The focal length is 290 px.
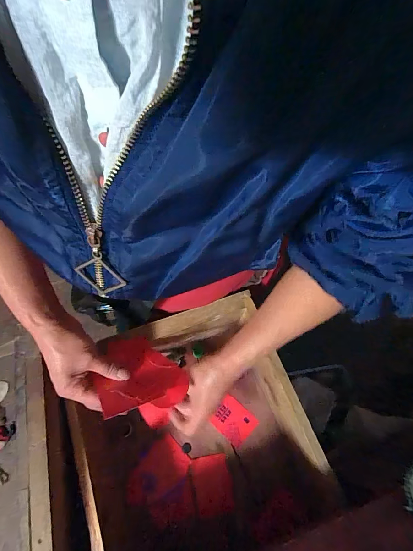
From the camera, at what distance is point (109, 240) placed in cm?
19.1

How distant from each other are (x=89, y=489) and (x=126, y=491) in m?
0.11

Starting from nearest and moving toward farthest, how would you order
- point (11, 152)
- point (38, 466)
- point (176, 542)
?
point (11, 152), point (38, 466), point (176, 542)

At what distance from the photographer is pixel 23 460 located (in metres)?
0.98

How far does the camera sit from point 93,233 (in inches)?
7.31

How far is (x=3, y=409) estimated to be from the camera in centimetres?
101.3

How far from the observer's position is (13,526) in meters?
0.87

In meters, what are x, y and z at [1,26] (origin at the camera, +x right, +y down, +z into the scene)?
(-0.086, -0.103, 0.128)

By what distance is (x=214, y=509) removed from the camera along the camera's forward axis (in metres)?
0.41

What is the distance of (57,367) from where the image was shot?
30.8cm

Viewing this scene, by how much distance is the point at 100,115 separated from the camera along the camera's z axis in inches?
5.99

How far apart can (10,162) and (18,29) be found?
0.05m

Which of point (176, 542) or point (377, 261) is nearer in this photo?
point (377, 261)

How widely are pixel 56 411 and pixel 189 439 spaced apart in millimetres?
216

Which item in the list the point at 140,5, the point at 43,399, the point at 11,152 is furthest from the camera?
the point at 43,399

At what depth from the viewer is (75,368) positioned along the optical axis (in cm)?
31.3

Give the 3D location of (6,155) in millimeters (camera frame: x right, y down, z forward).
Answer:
(-98, -58, 145)

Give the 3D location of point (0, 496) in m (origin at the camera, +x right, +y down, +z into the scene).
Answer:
(-0.695, 0.747, 0.917)

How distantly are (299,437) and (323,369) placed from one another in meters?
0.75

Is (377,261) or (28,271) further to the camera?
(28,271)

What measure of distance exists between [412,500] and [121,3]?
0.43 meters

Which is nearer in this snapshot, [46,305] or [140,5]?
[140,5]

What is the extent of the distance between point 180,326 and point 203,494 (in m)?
0.26
